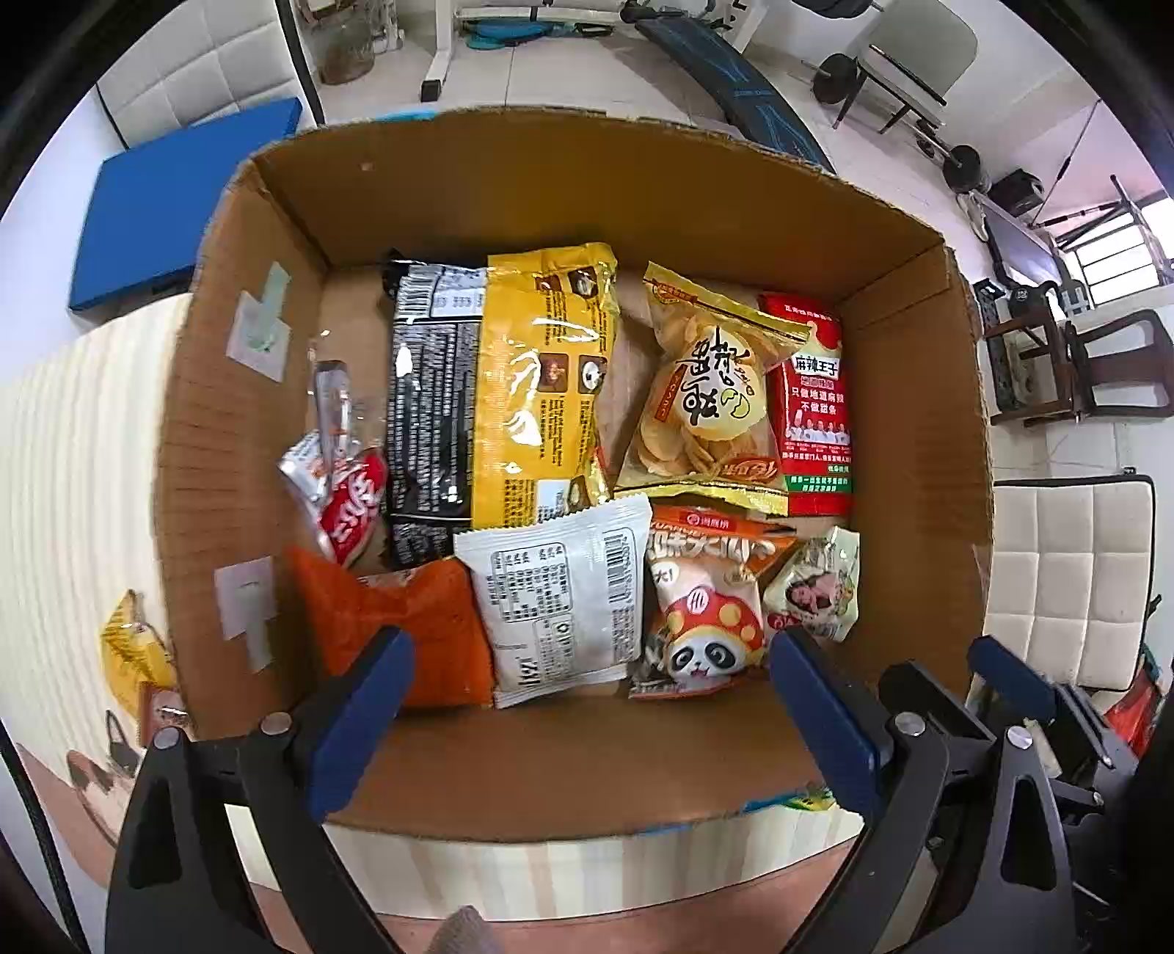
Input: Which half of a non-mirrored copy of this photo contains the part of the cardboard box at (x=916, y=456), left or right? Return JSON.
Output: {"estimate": "right"}
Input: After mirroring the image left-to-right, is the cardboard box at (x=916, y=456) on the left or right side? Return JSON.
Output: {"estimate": "left"}
